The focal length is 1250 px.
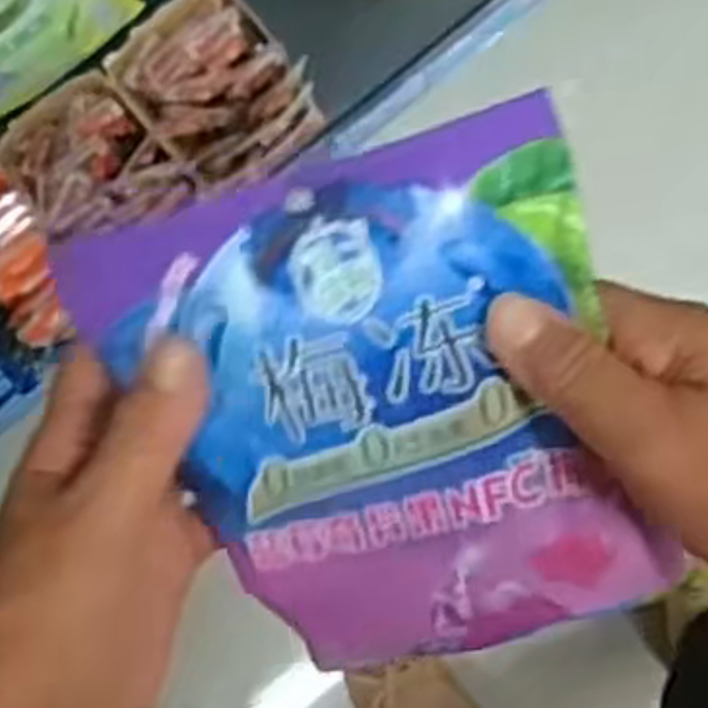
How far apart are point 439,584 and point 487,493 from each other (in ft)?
0.150

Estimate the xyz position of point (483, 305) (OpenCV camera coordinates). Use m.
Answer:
(0.040, -0.015, 0.384)

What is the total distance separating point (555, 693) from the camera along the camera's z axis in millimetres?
1282

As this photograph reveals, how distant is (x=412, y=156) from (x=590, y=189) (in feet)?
4.263

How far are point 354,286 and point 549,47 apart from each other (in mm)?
1239

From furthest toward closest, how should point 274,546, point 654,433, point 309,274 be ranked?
point 274,546 → point 309,274 → point 654,433

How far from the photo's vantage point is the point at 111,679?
0.394 meters

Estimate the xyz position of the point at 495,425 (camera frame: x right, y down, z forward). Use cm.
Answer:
(4.5, 2.2, 40.0)

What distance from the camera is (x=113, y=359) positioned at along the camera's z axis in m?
0.410

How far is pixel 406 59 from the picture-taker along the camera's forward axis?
43.77 inches

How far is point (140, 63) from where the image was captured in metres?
0.968

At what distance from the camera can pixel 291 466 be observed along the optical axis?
41.4 centimetres

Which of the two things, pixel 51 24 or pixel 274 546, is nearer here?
pixel 274 546

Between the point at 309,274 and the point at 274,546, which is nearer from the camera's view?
the point at 309,274

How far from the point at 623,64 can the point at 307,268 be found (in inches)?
48.72

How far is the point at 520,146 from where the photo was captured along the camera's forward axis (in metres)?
0.363

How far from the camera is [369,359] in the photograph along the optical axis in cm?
39.2

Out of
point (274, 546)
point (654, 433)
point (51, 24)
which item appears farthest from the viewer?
point (51, 24)

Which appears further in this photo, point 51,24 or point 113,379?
point 51,24

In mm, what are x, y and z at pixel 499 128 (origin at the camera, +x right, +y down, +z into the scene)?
(43, -66, 364)

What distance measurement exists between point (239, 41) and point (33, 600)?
26.87 inches

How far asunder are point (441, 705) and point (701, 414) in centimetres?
91.8

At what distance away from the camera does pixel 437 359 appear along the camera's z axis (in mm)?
392
